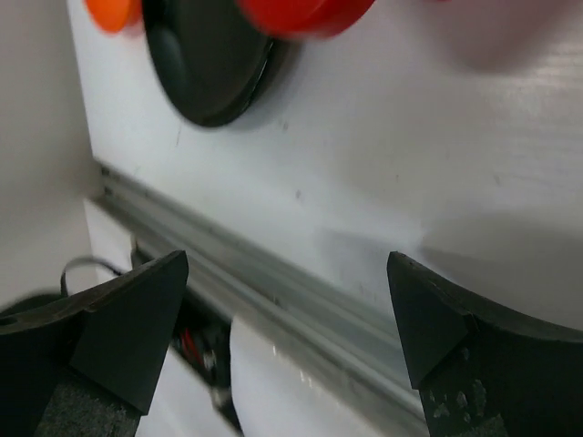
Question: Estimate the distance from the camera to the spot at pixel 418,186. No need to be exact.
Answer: Somewhere near 6 inches.

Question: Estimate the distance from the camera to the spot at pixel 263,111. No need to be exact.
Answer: Somewhere near 9 inches.

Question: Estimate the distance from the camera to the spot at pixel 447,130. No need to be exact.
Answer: Somewhere near 5 inches.

